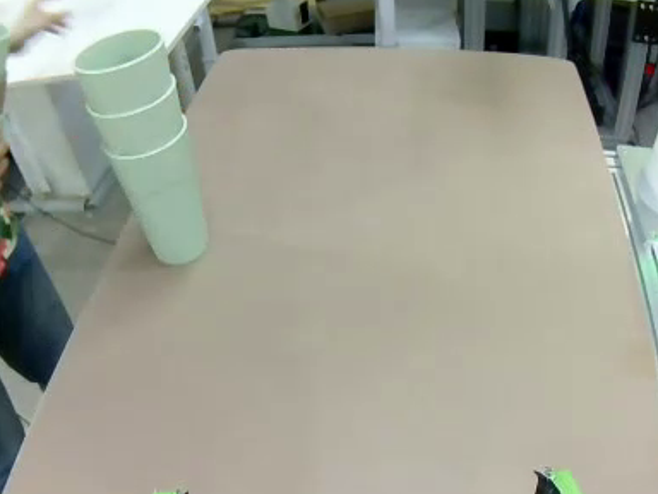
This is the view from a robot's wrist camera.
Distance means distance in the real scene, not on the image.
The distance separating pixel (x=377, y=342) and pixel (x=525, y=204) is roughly 10.6 inches.
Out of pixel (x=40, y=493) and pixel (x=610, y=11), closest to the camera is pixel (x=40, y=493).
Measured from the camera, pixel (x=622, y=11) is 88.5 inches away.
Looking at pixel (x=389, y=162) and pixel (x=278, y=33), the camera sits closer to pixel (x=389, y=162).
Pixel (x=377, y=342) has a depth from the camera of 23.4 inches.
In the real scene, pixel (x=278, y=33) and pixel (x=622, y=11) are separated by 57.5 inches, point to point.
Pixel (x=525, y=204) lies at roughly 28.5 inches from the camera.
